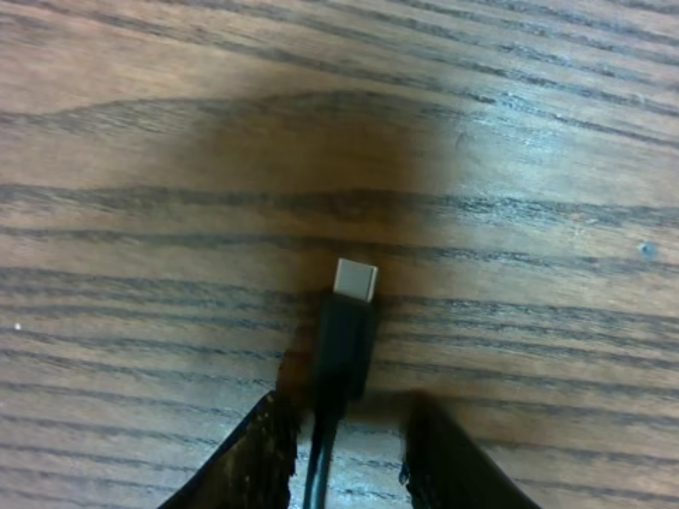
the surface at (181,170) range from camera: 9.5 centimeters
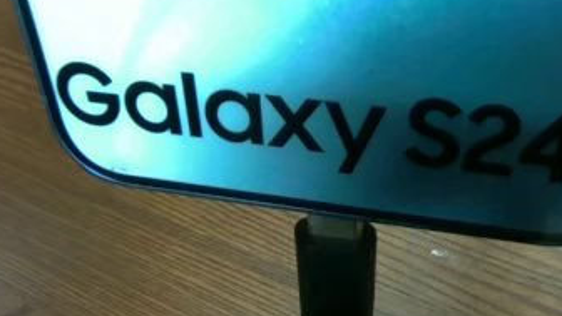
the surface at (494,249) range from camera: 28.1 centimeters
